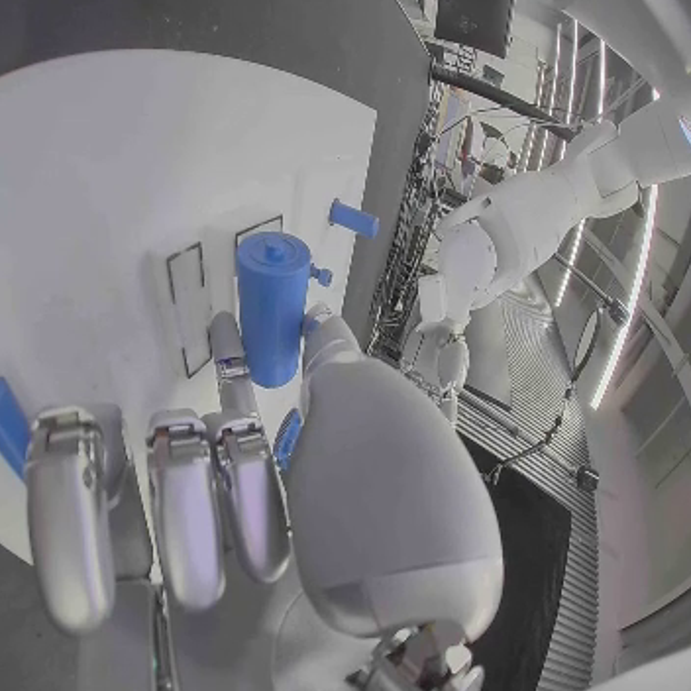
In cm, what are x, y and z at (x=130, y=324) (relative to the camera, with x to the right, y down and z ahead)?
(-9.0, -0.9, 8.8)

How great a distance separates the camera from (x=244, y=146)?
118mm

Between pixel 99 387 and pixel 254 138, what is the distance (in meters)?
0.12

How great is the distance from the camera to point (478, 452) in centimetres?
116.7

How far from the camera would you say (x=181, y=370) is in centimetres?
12.5

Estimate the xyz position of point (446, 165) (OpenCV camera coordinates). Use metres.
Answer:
(0.352, -0.485, 0.807)

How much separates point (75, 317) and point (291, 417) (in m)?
0.28

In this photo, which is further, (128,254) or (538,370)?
(538,370)

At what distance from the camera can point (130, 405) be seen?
97 millimetres

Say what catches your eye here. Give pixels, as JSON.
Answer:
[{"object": "blue cylinder", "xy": [271, 309]}]

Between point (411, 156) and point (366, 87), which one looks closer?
point (366, 87)

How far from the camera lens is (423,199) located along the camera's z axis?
676 millimetres

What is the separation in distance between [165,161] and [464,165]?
1.09 meters

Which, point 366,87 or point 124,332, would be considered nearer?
point 124,332

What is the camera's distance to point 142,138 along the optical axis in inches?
2.69

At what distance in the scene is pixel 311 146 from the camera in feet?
0.57

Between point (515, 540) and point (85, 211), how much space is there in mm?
1460

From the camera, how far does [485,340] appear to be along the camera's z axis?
2.732 feet
